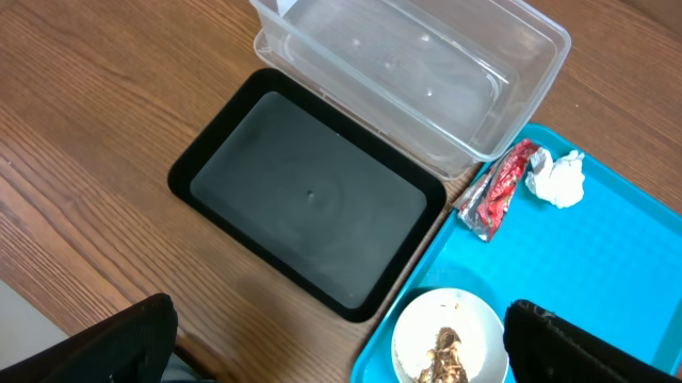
lateral correction for the red wrapper:
right
end effector lateral offset to the bowl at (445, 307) (cm):
right by 11.6
axial distance tip to the bowl (cm):
21.8
the red wrapper ahead of fingertips along the approach axis (cm):
28.5
